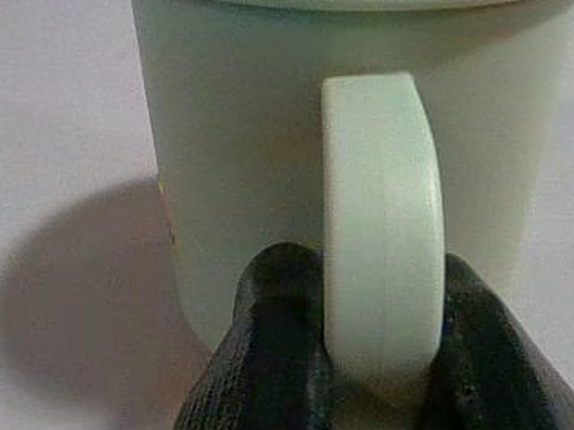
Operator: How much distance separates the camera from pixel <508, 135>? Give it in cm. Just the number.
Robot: 10
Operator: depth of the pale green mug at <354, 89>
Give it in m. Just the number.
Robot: 0.08
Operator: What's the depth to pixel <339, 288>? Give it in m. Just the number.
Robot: 0.07
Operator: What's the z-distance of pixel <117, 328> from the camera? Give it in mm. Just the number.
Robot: 144
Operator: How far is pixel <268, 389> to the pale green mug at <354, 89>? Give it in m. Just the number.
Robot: 0.04
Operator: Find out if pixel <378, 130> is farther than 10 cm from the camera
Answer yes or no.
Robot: no
